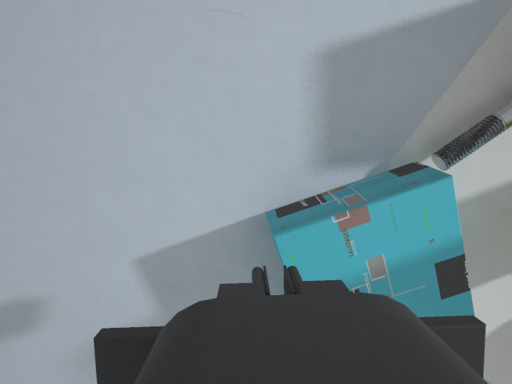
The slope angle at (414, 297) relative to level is 0°.
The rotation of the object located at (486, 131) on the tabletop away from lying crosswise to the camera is 36°.
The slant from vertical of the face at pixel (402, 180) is 0°.
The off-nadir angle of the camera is 17°.
